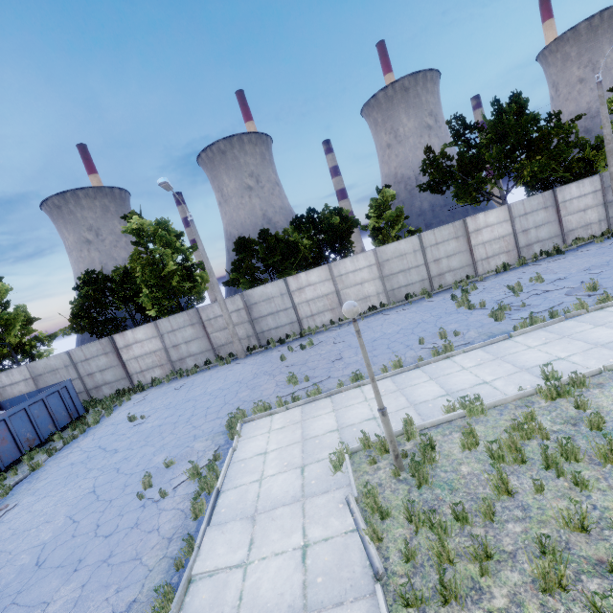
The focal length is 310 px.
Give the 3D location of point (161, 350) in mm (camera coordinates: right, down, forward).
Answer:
(-9306, 2795, 19656)

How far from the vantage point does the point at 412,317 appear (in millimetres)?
15492

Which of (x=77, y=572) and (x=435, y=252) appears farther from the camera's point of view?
(x=435, y=252)

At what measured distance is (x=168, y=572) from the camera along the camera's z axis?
542 centimetres

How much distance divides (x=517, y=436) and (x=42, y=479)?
1482 centimetres

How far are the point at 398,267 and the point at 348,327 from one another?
516 centimetres

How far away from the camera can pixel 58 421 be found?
15.6 metres

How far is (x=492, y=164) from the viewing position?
20.8 metres

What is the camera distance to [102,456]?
36.7 ft

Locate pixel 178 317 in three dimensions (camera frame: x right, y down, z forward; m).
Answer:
(-8.09, 0.70, 19.39)

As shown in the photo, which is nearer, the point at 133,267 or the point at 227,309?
the point at 227,309

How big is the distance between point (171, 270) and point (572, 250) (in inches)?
956

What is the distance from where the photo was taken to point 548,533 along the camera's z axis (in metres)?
4.07

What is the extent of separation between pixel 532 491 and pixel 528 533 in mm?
758

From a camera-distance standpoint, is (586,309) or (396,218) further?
(396,218)

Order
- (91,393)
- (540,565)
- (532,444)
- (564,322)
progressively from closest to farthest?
(540,565)
(532,444)
(564,322)
(91,393)

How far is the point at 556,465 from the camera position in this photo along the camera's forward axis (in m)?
4.74

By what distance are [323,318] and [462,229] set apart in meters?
10.2

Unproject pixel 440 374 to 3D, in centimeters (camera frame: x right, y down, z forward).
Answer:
(396, 200, 909)

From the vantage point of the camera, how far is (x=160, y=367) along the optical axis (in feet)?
65.1

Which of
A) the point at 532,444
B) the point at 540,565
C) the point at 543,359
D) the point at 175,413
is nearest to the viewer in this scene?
the point at 540,565

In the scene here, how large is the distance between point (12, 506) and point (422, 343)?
14.6m

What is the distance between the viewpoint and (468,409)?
673 centimetres
